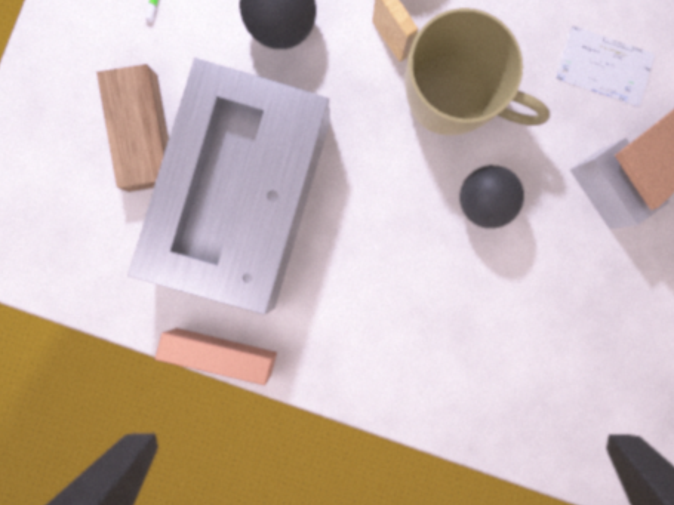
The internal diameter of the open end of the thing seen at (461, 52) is 8.7 centimeters.
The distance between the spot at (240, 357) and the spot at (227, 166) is 16.0 centimeters.
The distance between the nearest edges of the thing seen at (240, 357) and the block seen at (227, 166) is 3.7 centimeters.
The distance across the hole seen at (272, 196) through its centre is 0.9 centimeters.
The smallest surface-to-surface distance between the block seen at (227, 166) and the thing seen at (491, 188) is 12.9 centimeters.
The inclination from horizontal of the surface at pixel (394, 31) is 89°.
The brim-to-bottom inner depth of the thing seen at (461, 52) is 7.4 centimeters.
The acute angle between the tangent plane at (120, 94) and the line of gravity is 90°.
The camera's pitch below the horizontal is 88°.
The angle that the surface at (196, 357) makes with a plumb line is 90°.
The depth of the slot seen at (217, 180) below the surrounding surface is 2.4 centimeters.
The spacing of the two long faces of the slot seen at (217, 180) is 3.9 centimeters.
